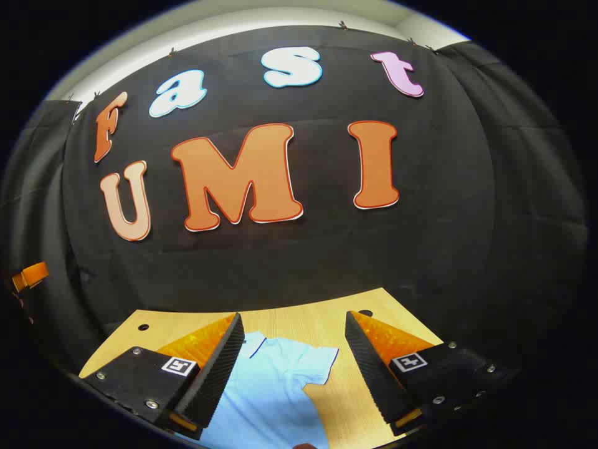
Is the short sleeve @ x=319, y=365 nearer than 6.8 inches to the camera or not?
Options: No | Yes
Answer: No
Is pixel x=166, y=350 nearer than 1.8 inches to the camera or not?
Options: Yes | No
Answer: No
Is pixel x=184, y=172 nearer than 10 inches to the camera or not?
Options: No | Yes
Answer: No
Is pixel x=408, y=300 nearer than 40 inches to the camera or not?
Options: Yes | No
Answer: Yes
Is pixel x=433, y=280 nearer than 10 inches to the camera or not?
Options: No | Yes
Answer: No
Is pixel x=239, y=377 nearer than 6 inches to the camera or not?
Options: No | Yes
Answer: No
